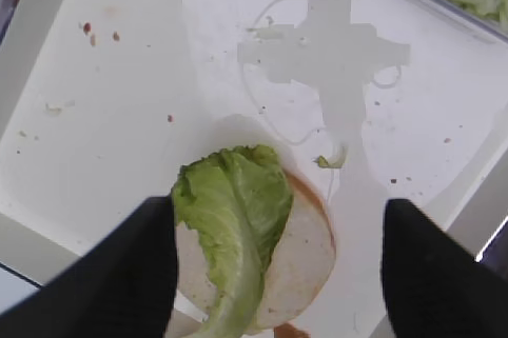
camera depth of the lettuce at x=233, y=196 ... 24.2 cm
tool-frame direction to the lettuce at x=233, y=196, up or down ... down
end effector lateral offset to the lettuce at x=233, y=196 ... left by 2.1 cm
